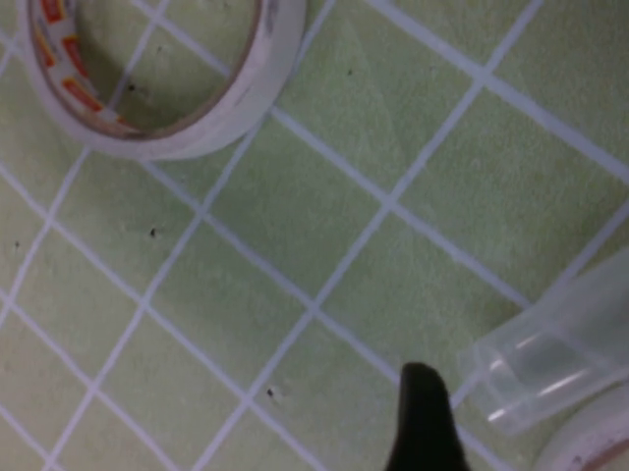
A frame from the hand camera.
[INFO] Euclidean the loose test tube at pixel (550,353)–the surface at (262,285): 8.7 cm.
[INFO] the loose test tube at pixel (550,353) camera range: 16.4 cm.
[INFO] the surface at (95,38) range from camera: 20.7 cm.
